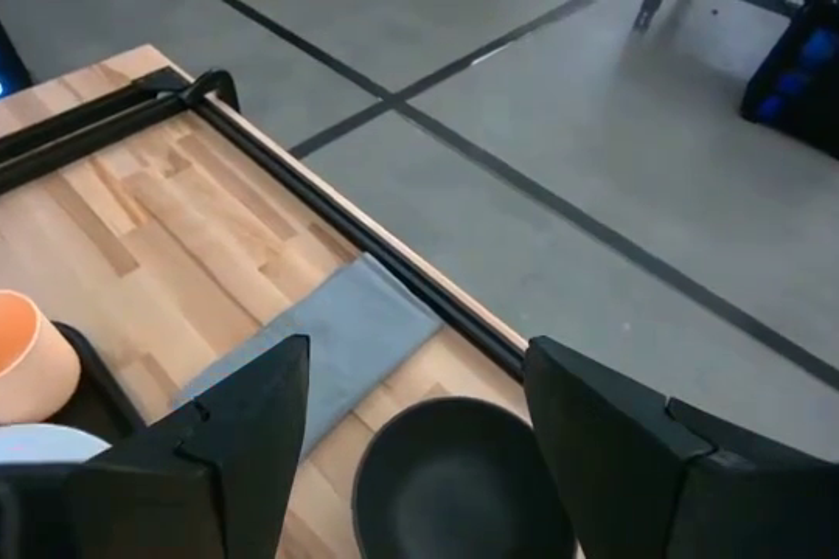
hand-cam up/down offset from the gripper axis to the black bowl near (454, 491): down by 235 mm
TCP to the black bowl along tool axis: 210 mm
left/right shift for the black bowl: right by 45 mm
